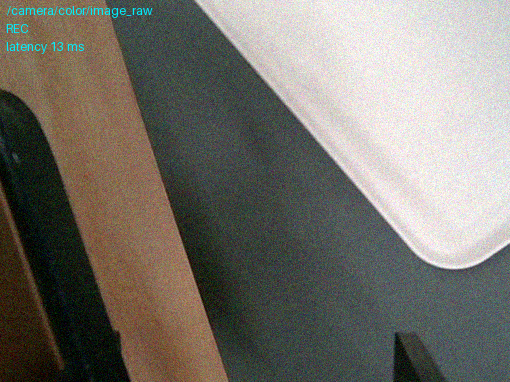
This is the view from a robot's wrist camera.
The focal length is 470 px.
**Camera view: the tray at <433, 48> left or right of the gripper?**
Right

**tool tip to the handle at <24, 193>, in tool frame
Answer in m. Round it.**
Left: 0.05 m, up: 0.06 m, back: 0.05 m

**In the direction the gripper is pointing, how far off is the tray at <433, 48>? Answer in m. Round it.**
Roughly 0.18 m

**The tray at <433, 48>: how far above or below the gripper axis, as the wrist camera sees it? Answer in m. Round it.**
Up: 0.12 m

